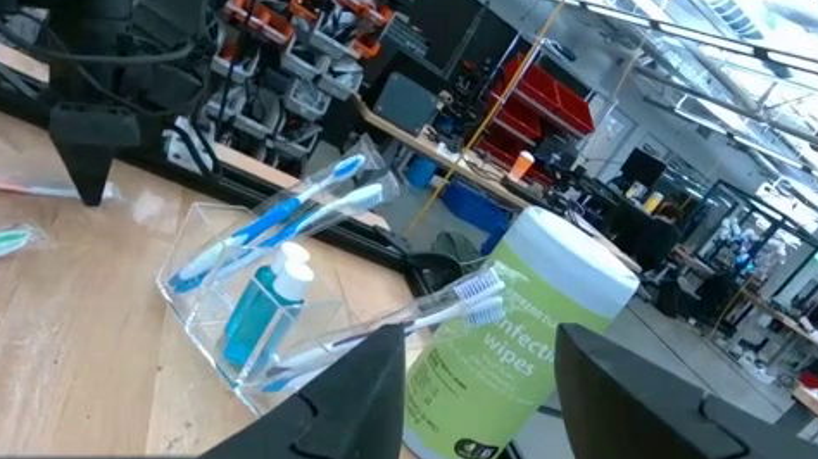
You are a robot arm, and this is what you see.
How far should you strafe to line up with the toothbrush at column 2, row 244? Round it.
29 centimeters to the left

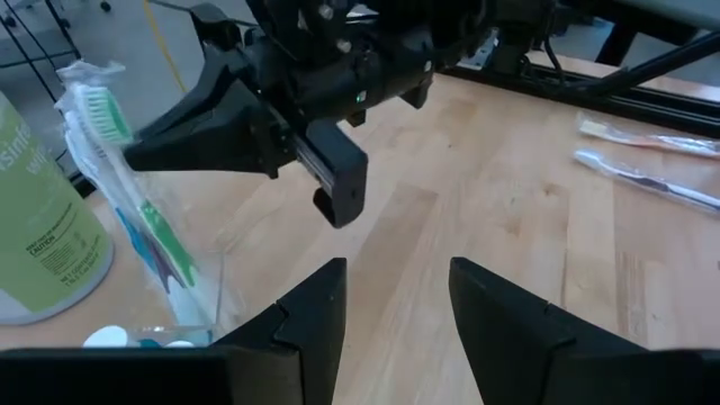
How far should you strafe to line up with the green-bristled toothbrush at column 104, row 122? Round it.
14 centimeters to the left

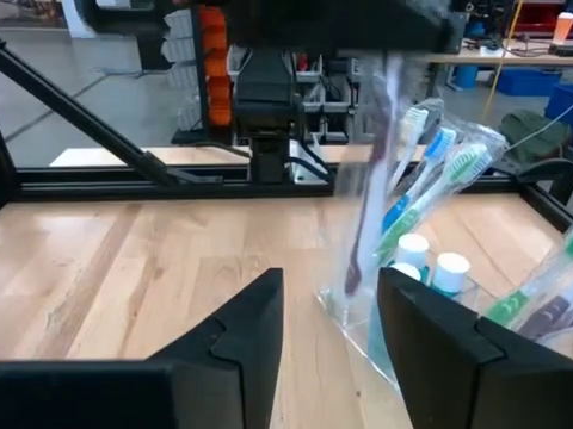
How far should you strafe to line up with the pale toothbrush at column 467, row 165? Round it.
11 centimeters to the right

